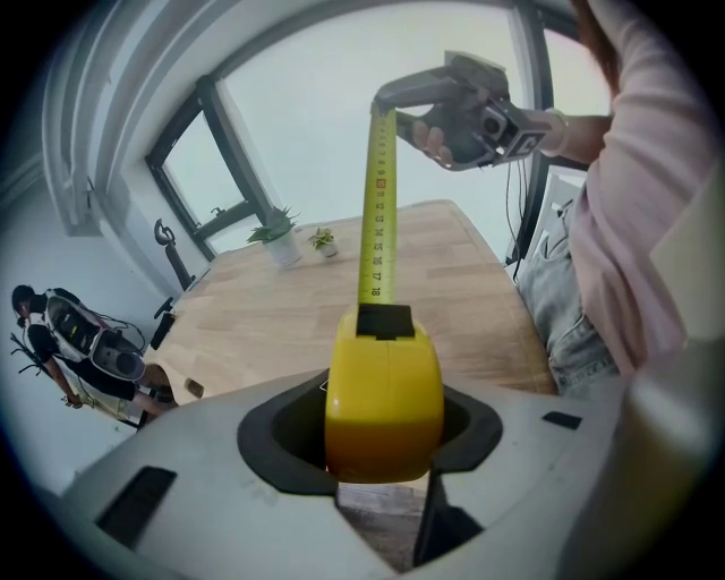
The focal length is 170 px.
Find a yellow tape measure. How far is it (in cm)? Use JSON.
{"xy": [376, 284], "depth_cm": 11.7}
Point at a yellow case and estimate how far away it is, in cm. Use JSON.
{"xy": [383, 414], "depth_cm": 6.6}
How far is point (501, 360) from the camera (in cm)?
19.1
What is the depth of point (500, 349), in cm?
20.2
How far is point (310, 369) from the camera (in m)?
0.258
